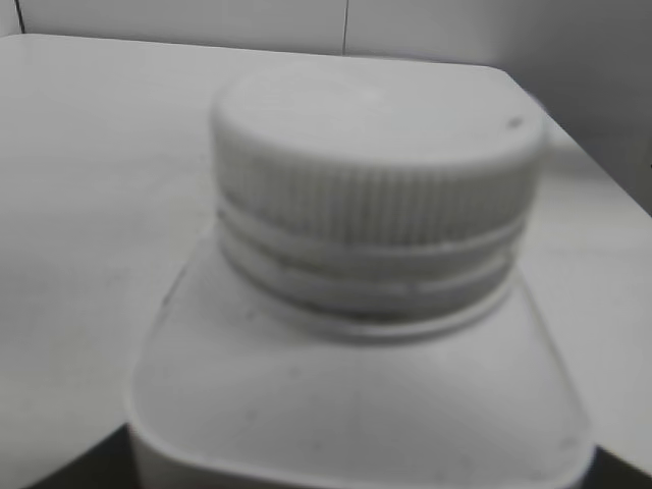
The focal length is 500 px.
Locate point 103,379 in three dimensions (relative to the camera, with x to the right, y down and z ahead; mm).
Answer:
(-76, 52, 173)

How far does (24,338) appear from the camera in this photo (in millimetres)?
187

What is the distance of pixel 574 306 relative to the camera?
230 mm

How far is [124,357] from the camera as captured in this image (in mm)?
182

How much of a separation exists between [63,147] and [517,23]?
506 millimetres

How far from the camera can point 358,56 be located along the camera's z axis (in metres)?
0.623

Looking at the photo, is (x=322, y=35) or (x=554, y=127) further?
(x=322, y=35)

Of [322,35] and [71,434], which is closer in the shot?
[71,434]

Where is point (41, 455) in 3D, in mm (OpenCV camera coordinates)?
(-82, 66, 146)

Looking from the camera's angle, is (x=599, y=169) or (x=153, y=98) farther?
(x=153, y=98)

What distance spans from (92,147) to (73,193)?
6.9 cm

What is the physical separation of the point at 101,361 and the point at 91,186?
0.480 ft

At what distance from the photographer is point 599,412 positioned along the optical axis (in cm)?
17.8

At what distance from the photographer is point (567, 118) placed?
0.643m

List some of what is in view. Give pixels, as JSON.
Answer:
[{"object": "cap", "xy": [377, 152]}]

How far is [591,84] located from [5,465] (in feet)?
2.225

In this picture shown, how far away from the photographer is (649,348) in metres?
0.208

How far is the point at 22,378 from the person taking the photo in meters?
0.171
